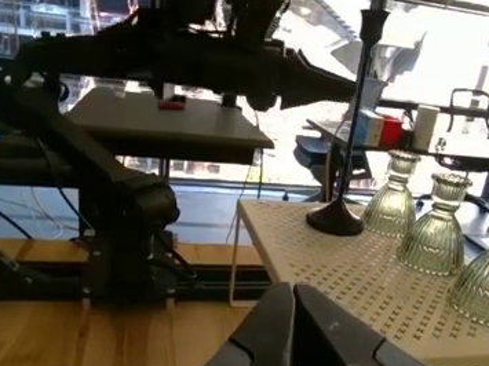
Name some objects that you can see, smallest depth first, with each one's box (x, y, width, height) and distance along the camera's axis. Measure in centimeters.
- ribbed green glass: [398, 173, 73, 102], 43.8 cm
- black stand: [306, 8, 82, 229], 50.8 cm
- ribbed green glass: [362, 150, 57, 88], 51.5 cm
- red box: [379, 114, 25, 35], 223.3 cm

